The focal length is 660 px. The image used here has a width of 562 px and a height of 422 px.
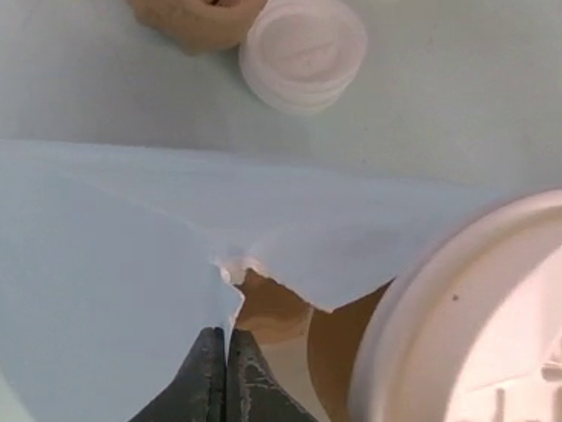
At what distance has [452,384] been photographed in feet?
0.338

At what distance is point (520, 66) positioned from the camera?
2.160 feet

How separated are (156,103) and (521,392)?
1.392ft

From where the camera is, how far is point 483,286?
10.9 cm

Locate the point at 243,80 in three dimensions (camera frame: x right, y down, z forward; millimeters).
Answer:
(-31, -103, 532)

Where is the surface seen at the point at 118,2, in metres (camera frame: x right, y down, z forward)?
(-0.128, -0.162, 0.517)

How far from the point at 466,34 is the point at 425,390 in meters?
0.595

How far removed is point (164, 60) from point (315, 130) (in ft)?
0.432

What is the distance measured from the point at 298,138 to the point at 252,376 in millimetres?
432

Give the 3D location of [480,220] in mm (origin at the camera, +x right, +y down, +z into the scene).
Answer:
(35, 2, 118)

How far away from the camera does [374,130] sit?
563mm

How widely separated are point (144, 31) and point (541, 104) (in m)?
0.380

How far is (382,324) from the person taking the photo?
0.377 feet

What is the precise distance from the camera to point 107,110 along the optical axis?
0.477 meters

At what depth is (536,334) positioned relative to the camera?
107 millimetres

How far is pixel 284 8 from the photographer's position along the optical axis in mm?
533

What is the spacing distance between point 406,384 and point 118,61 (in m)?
0.437

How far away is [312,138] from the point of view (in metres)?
0.536
